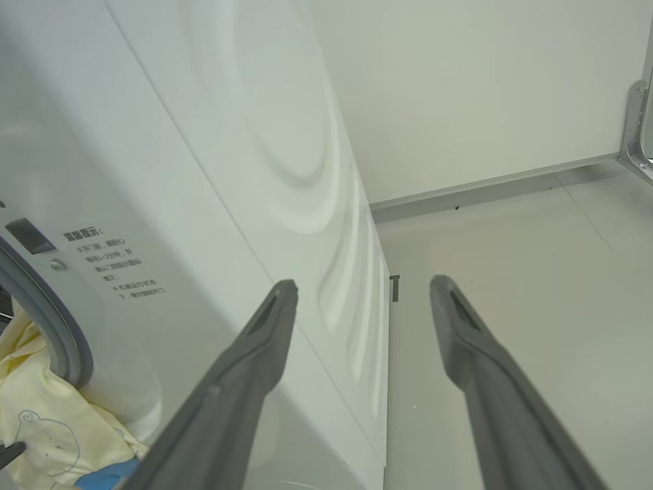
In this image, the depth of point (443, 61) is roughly 24.7 inches.
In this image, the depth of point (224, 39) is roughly 9.0 inches.
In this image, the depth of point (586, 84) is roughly 24.5 inches.
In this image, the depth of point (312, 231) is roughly 12.9 inches.
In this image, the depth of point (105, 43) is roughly 5.7 inches.
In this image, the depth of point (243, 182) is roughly 9.0 inches.
